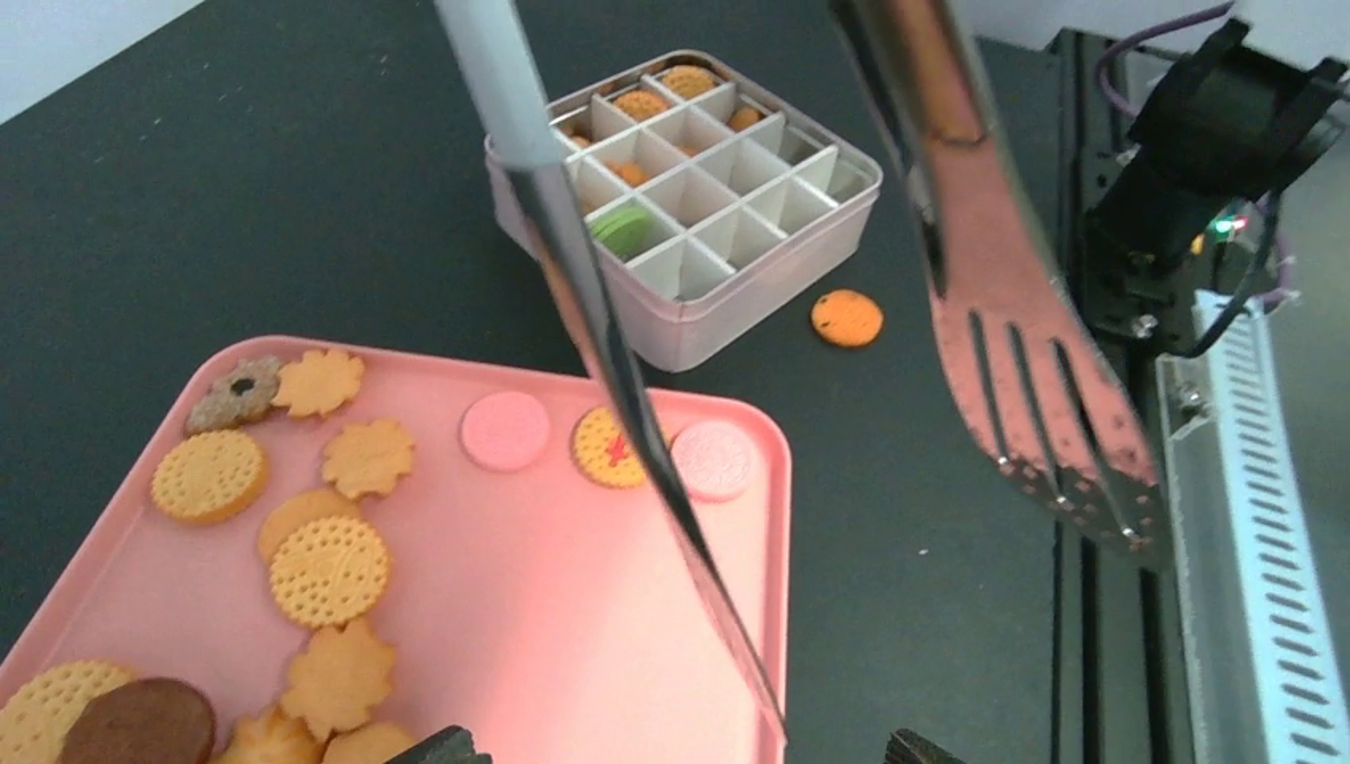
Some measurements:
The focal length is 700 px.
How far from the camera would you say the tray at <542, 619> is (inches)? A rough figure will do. 12 inches.
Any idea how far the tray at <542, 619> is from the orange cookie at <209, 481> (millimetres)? 166 millimetres.
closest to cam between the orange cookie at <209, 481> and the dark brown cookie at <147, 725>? The dark brown cookie.
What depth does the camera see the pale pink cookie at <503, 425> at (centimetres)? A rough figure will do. 35 centimetres.
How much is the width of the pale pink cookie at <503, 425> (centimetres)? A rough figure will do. 4 centimetres.
